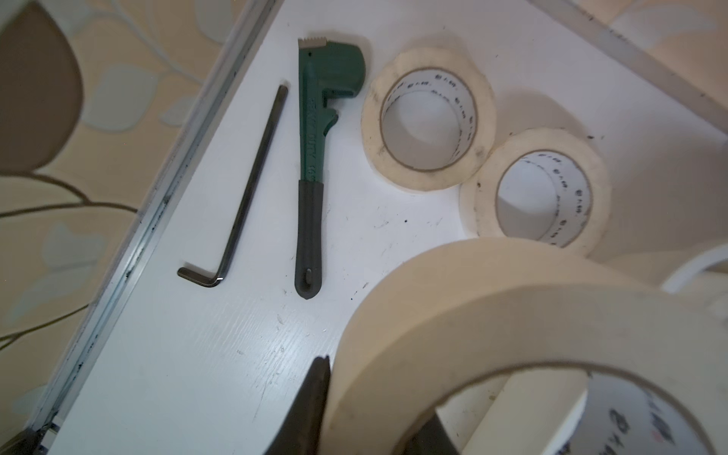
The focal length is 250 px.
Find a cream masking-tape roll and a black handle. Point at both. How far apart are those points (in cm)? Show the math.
Cream masking-tape roll: at (436, 71), depth ≈ 21.2 cm
Black handle: at (309, 278), depth ≈ 25.0 cm
Difference across the image ≈ 20.4 cm
Depth difference = 25.0 - 21.2 = 3.8 cm
Straight-line distance = sqrt(difference across the image^2 + depth difference^2) = sqrt(20.4^2 + 3.8^2) = 20.8 cm
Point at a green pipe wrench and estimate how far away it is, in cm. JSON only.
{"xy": [332, 71], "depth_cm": 22.5}
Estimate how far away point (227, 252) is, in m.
0.253
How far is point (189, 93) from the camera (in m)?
0.281
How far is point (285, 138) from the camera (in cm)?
25.1
